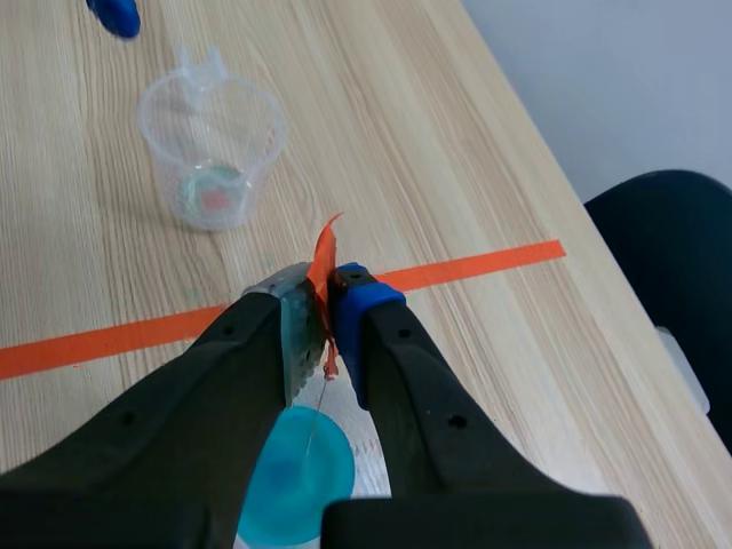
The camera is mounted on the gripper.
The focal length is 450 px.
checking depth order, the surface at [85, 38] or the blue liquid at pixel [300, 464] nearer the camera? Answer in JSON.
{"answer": "blue liquid at pixel [300, 464]"}

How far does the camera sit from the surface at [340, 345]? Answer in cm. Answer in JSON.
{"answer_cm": 12.1}

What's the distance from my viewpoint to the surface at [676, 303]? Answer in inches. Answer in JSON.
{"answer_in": 19.8}

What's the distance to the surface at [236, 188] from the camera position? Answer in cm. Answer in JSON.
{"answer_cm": 28.6}

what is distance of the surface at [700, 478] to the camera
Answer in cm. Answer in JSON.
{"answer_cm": 40.7}

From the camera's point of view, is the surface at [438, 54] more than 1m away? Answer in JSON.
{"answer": false}

